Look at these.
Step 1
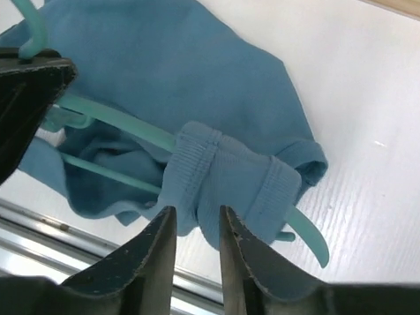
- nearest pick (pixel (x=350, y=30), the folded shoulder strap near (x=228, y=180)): folded shoulder strap near (x=228, y=180)
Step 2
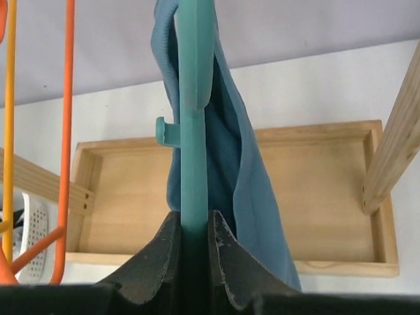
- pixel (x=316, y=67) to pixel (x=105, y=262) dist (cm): 53.4
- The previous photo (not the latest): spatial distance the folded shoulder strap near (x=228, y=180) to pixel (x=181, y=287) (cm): 18.5
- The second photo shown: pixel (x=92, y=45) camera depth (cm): 68.4
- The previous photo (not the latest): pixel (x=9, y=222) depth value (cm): 35.3
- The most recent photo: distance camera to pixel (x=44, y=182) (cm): 57.0
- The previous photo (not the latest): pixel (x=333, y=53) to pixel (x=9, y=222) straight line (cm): 36.4
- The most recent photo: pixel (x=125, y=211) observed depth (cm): 66.9
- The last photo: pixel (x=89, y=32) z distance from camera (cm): 65.2
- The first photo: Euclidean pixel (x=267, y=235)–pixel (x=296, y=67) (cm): 19.1
